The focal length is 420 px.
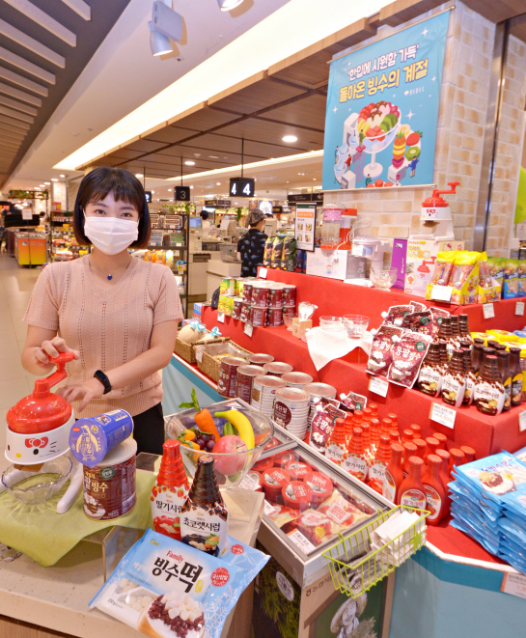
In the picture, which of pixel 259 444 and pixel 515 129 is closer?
pixel 259 444

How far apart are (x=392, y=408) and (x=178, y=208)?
8988mm

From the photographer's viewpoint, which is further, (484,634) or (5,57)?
(5,57)

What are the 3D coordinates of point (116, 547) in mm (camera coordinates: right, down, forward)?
(-363, 565, 1040)

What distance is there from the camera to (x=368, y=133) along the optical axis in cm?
296

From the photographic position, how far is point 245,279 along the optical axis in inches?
140

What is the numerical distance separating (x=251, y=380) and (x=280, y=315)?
69 centimetres

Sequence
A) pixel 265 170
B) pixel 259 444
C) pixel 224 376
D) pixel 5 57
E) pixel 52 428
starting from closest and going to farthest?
pixel 52 428 < pixel 259 444 < pixel 224 376 < pixel 5 57 < pixel 265 170

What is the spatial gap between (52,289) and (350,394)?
1533 millimetres

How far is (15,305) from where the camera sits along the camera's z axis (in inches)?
334

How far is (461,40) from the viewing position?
2534mm

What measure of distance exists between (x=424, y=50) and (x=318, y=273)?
1.56m

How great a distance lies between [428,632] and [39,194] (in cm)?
2983

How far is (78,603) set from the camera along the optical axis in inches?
37.3

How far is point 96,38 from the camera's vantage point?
14.4ft

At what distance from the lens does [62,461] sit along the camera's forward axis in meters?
1.14

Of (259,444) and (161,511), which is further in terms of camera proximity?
(259,444)

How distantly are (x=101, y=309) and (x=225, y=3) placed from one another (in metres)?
2.11

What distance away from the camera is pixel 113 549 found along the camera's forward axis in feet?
3.34

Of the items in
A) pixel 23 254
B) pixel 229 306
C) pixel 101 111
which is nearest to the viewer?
pixel 229 306

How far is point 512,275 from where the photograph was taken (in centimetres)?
252

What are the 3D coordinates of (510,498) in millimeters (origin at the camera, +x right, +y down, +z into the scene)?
(886, 643, 1500)

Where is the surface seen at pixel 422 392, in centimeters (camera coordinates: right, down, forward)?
(73, 34, 192)
